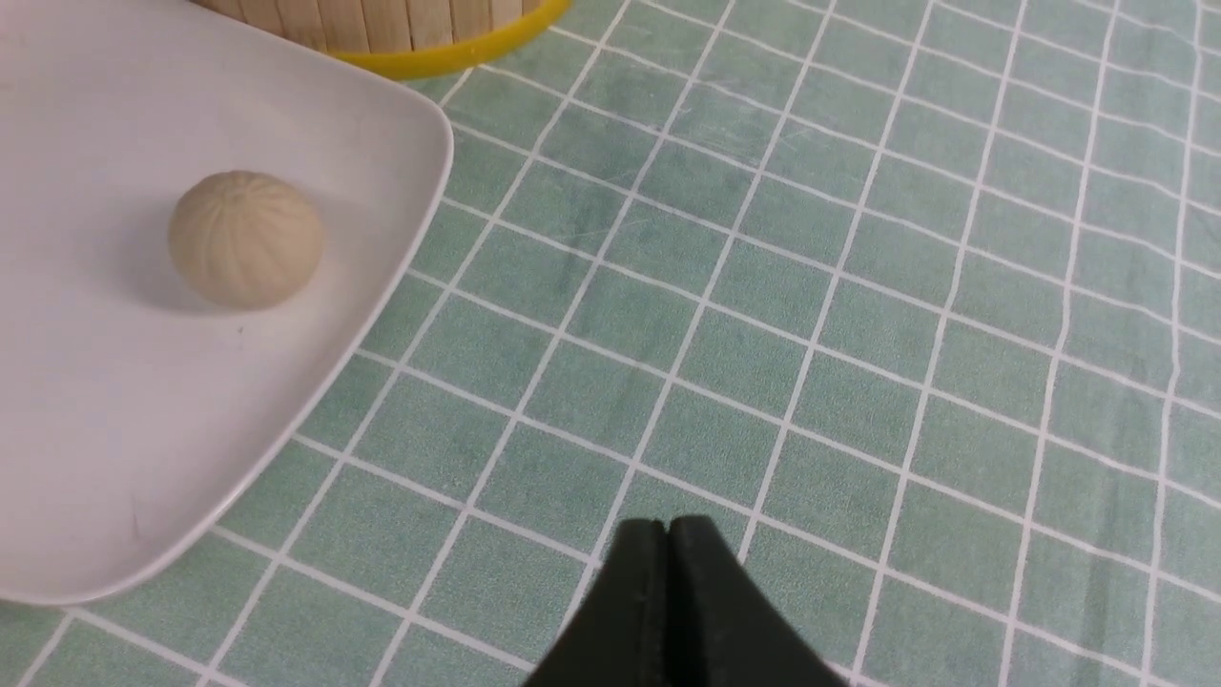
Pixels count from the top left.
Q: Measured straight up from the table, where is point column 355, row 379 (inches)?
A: 0.0
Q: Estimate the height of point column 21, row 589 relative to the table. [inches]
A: 0.9
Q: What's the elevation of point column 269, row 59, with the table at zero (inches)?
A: 0.8
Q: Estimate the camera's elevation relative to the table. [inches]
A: 11.8
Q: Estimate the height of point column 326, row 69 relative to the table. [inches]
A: 0.9
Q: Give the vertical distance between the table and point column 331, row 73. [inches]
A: 0.9
